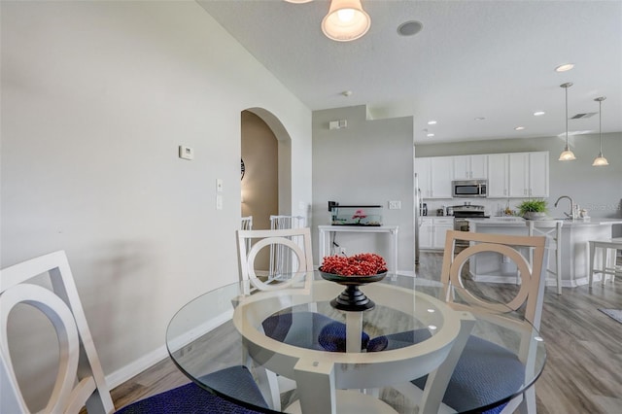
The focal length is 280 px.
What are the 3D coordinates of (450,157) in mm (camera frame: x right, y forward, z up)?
(3432, 6785, 1208)

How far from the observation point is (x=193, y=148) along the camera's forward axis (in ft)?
7.19

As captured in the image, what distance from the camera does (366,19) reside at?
1.48 meters

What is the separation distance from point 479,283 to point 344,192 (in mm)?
2326

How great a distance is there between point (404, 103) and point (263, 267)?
338cm

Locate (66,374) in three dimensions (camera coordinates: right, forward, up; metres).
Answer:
(-0.67, 0.76, -0.46)

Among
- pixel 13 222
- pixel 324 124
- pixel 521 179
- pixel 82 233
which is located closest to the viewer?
pixel 13 222

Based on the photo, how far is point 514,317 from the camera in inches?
48.3

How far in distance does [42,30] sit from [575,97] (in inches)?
232

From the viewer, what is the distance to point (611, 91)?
12.6ft

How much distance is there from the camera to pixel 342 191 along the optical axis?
457cm

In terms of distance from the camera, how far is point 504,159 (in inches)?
252

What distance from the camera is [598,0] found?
2119mm

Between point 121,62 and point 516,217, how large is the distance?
565cm

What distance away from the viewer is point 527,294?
1.27 meters

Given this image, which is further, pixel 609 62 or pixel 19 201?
pixel 609 62

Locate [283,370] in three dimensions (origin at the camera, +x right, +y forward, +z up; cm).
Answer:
(-8, 75, -45)

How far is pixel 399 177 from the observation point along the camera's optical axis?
4.32 m

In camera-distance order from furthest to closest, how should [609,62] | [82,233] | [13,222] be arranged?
[609,62] > [82,233] > [13,222]

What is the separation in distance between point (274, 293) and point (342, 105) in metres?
3.63

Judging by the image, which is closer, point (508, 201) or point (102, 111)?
point (102, 111)

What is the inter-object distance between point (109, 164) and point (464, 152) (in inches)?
290

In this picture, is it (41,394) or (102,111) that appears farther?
(102,111)
